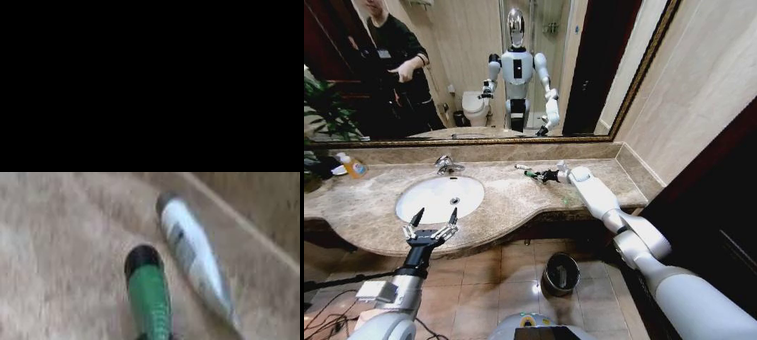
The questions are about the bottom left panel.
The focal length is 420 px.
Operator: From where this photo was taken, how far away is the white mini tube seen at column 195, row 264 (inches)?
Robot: 11.4 inches
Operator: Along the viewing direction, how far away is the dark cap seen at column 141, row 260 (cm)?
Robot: 25.3 centimeters
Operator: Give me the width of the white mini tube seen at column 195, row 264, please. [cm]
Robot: 2.6 centimeters
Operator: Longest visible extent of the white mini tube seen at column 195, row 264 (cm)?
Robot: 10.3 centimeters
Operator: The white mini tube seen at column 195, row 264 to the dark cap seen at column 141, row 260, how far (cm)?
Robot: 5.2 centimeters
